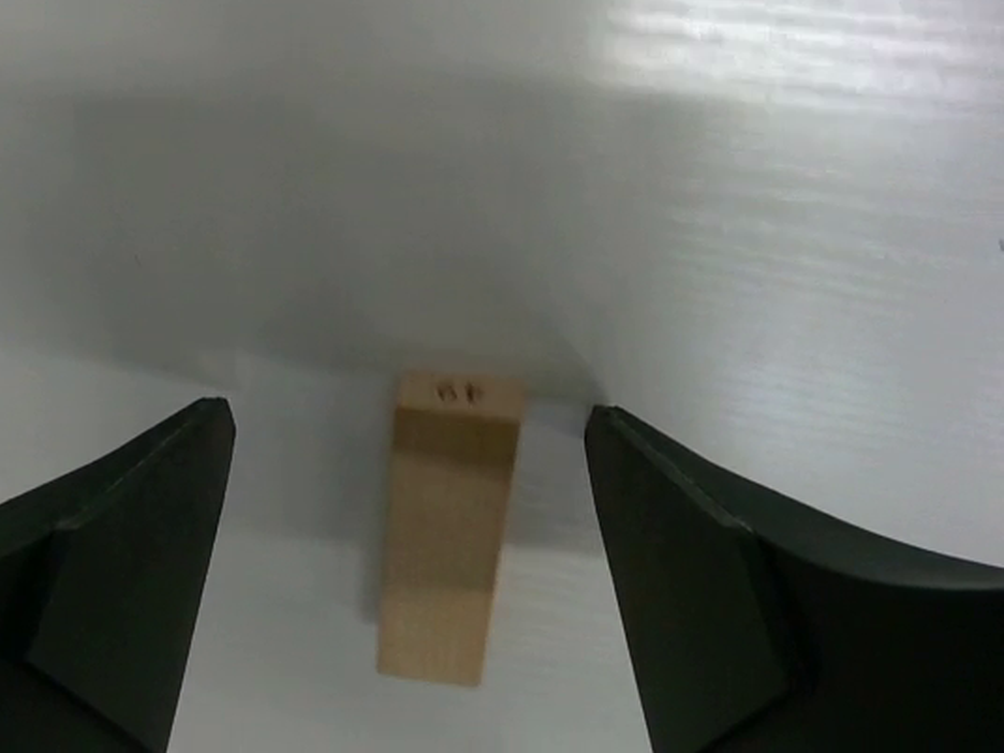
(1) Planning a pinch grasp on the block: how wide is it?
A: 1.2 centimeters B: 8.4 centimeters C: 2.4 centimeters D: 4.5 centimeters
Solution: C
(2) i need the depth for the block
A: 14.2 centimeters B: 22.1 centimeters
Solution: A
